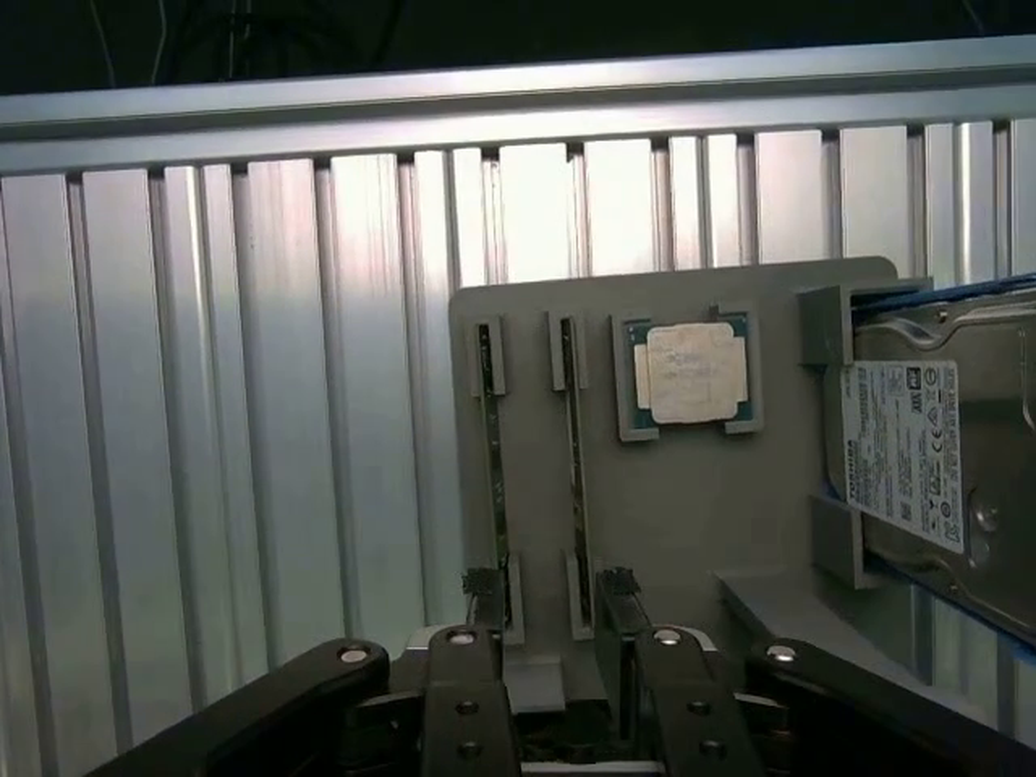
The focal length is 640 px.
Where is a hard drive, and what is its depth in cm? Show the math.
Location: (929, 411)
Endpoints: (929, 292), (929, 588)
Size in pixels = 588 - 292 = 296 px
Physical size: about 10.4 cm
Distance from the camera = focal length * physical size / size in pixels = 640 * 10.4 / 296 = 22.5 cm
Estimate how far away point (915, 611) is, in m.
0.306
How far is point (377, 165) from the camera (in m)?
0.299
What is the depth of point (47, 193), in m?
0.301
